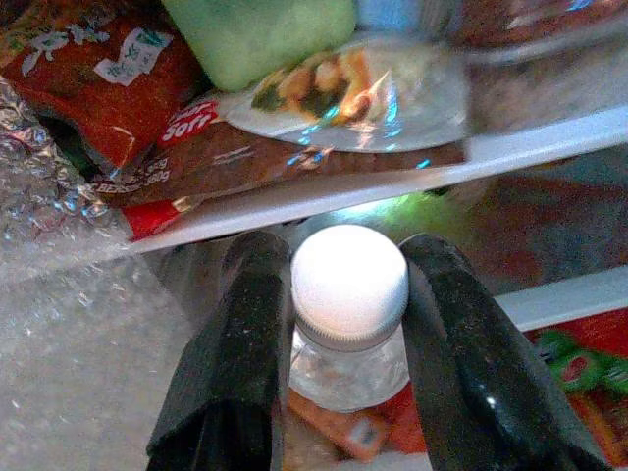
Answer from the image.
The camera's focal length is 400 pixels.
Q1. How far is it from the point at column 465, row 384 over to the white cap located at column 350, row 279 in millimeters?
A1. approximately 34 mm

Q2. How far from the camera would you say the point at column 78, row 315 is in millimeters?
A2. approximately 174 mm

Q3. How far away from the viewer does the white cap located at column 350, row 279 sit in millimeters?
A3. approximately 87 mm

